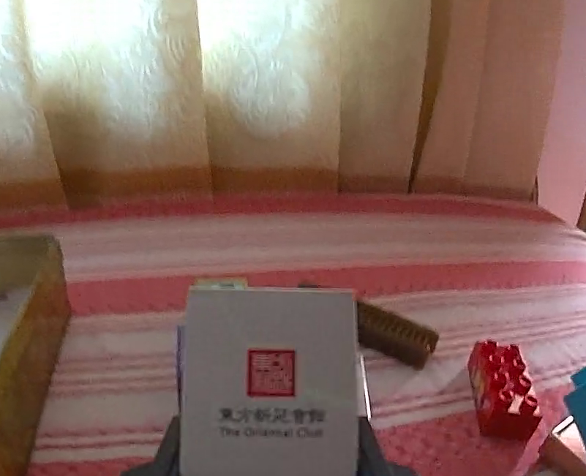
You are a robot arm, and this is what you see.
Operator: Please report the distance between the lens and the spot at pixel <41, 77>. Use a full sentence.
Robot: From the lens, the spot at pixel <41, 77> is about 15.1 in away.
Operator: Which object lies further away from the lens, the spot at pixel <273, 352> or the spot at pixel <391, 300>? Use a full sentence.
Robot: From the camera's viewpoint, the farther of the spot at pixel <273, 352> and the spot at pixel <391, 300> is the spot at pixel <391, 300>.
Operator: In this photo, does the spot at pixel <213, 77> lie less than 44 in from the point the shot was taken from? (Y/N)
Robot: Y
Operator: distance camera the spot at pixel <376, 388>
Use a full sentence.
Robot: Relative to the camera, the spot at pixel <376, 388> sits at a depth of 9.1 in.
